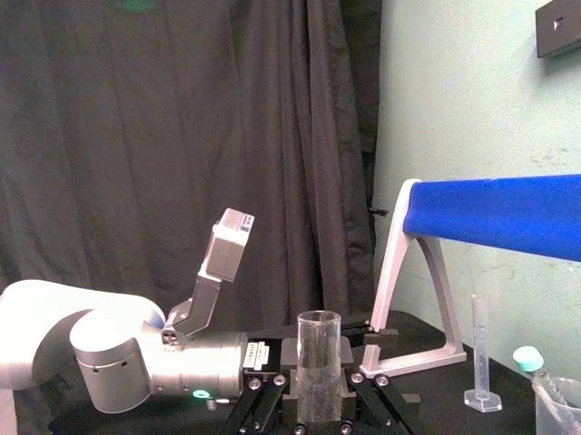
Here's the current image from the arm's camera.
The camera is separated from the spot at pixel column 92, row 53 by 111.3 cm.
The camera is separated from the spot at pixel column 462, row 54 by 86.8 cm.
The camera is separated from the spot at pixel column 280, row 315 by 106.3 cm.
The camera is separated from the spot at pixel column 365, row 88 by 112.1 cm.
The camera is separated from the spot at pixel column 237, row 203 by 112.1 cm.
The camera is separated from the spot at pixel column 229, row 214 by 26.9 cm.
